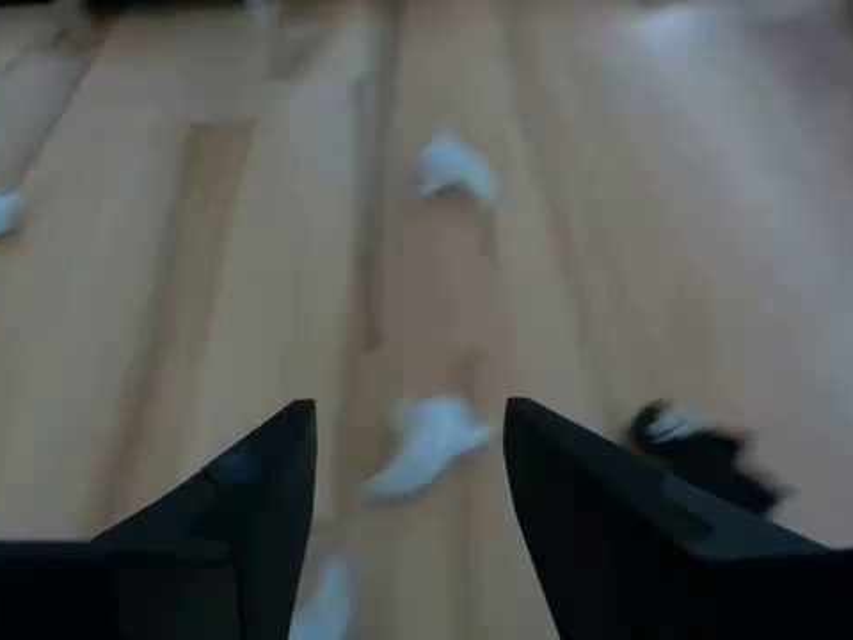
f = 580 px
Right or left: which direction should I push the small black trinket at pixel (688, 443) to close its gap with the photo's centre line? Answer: left
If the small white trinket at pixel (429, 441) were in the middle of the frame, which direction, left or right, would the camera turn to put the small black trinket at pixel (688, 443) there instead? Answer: right
